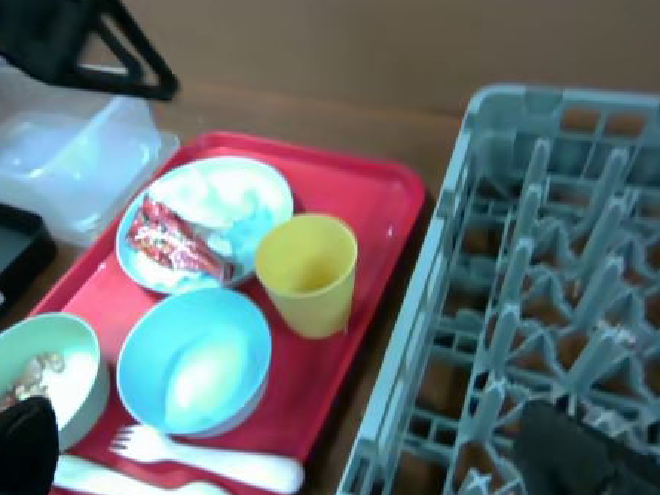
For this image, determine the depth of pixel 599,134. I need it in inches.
16.6 inches
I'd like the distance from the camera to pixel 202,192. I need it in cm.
48.1 centimeters
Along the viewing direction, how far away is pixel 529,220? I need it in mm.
395 millimeters
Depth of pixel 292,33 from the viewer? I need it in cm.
56.9 centimeters
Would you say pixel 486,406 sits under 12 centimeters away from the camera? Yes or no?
No
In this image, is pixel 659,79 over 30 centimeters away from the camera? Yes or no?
Yes
